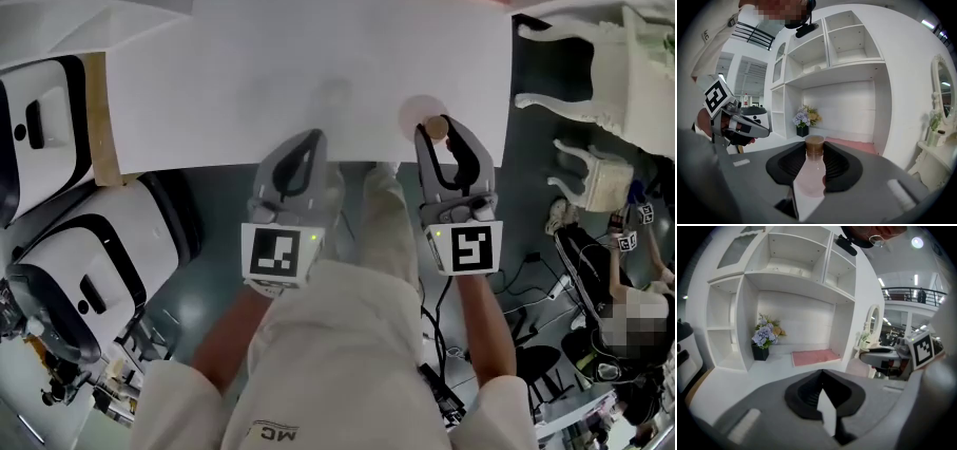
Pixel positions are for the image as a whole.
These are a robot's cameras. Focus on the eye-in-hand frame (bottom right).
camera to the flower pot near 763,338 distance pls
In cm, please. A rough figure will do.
29 cm from the camera.

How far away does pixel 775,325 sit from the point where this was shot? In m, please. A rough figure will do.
Maybe 0.45 m.

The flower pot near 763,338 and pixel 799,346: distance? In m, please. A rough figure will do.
Around 0.33 m, point to point.

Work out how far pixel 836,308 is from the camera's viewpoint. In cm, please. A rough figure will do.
Somewhere near 63 cm.

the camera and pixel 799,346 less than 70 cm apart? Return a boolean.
true

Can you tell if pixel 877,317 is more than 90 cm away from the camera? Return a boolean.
true

